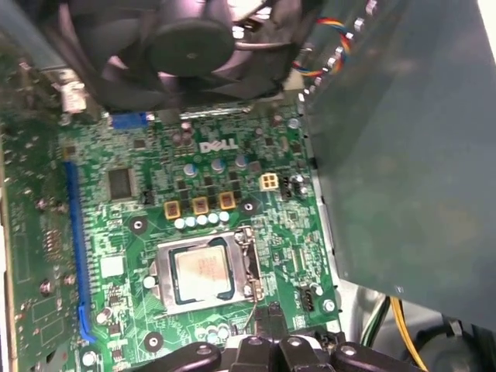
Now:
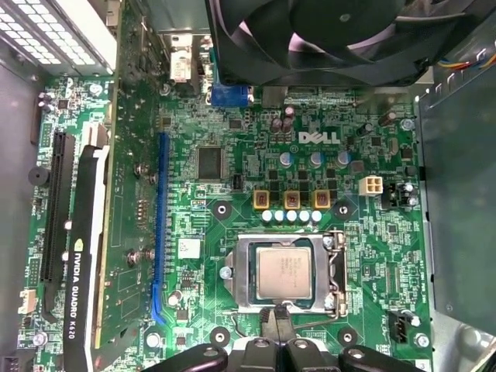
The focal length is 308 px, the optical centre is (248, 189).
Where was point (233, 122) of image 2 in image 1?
[137, 141]
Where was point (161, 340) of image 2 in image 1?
[97, 357]
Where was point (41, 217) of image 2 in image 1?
out of view
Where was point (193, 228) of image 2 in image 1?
[113, 246]
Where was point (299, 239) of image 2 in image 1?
[213, 239]
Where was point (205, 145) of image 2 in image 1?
[113, 167]
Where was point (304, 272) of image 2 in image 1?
[221, 268]
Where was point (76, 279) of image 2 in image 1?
out of view
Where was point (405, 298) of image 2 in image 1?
[311, 273]
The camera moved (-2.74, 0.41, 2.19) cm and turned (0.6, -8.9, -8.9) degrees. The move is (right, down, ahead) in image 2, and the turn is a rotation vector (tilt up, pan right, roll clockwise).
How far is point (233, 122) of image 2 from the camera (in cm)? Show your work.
Match in image 1: (137, 141)
Lens distortion: small
Without the rotation = (137, 141) rotated by (-0.6, 8.9, 8.9) degrees = (197, 134)
Parallax in x = 197 - 233 = -36 px
Pixels from centre = 197 - 248 = -51 px
Depth = (focal length · move right - pixels from centre · move ahead) / parallax = (308 · (-2.74) - (-51) · 2.19) / (-36) = (-843.92 - (-111.69)) / (-36) = -732.23 / (-36) = 20.3 cm
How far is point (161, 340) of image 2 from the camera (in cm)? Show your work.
Match in image 1: (97, 357)
Lens distortion: small
Without the rotation = (97, 357) rotated by (-0.6, 8.9, 8.9) degrees = (129, 330)
Parallax in x = 129 - 161 = -32 px
Pixels from centre = 129 - 248 = -119 px
Depth = (focal length · move right - pixels from centre · move ahead) / parallax = (308 · (-2.74) - (-119) · 2.19) / (-32) = (-843.92 - (-260.61)) / (-32) = -583.31 / (-32) = 18.2 cm
